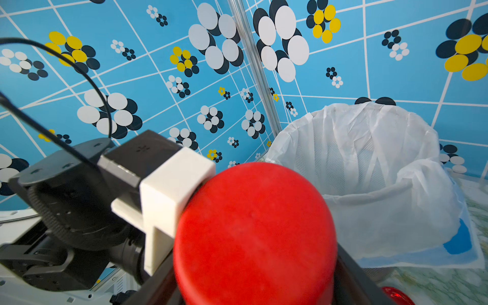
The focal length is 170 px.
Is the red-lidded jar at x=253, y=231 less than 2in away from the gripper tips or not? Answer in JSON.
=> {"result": true}
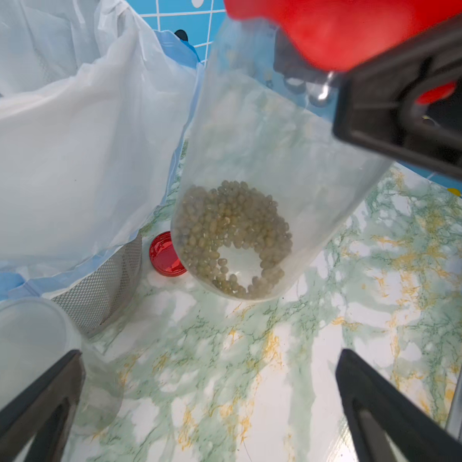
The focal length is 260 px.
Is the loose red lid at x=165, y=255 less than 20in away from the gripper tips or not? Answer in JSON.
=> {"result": true}
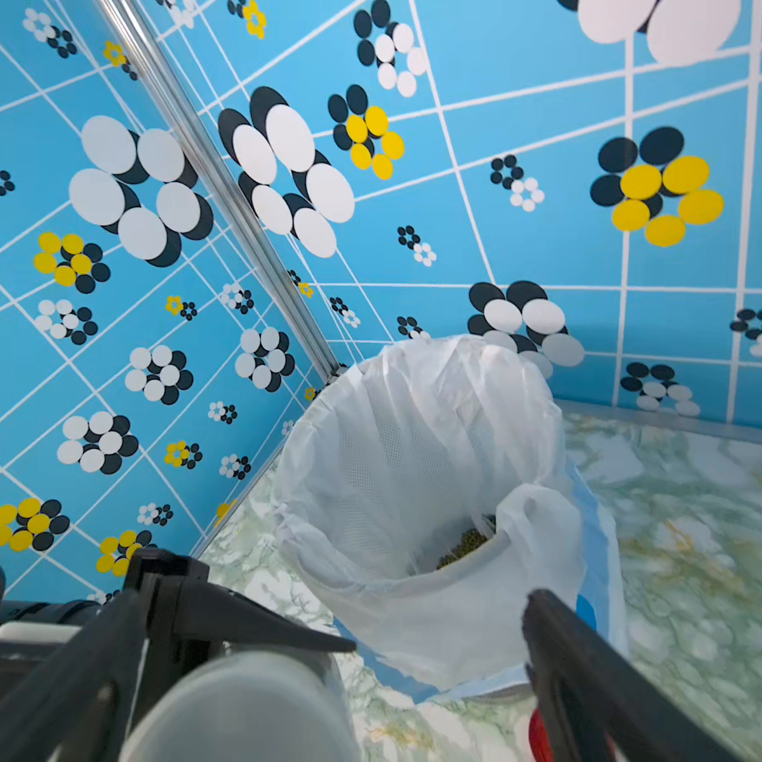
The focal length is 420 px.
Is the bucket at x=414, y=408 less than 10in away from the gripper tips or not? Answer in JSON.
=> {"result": false}
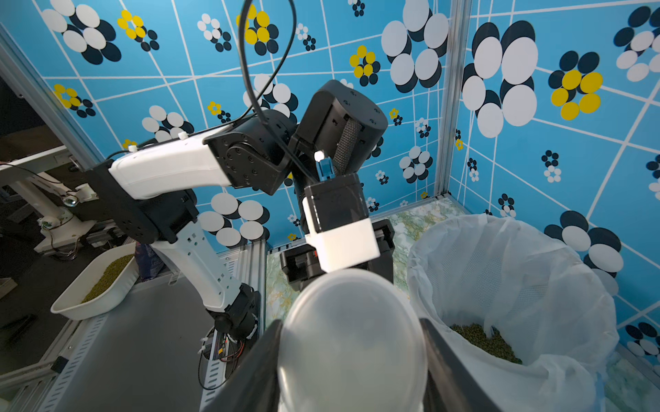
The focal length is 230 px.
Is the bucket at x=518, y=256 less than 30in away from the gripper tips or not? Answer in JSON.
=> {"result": true}
